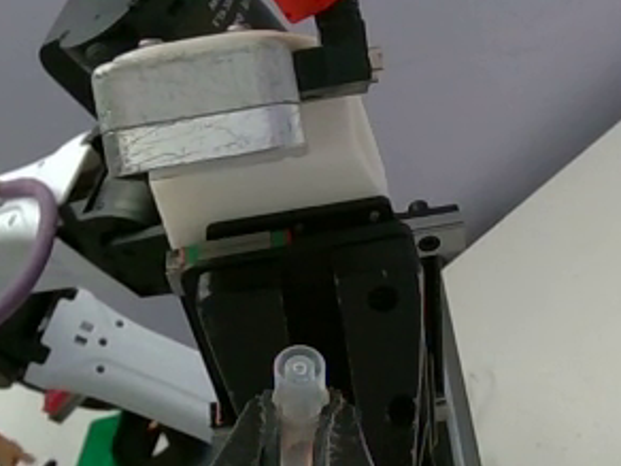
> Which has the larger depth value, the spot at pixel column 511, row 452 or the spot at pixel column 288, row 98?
The spot at pixel column 511, row 452
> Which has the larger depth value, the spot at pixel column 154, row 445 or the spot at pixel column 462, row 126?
The spot at pixel column 154, row 445
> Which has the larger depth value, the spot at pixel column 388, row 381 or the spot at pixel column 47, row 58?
The spot at pixel column 47, row 58
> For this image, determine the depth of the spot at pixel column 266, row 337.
21.4 cm
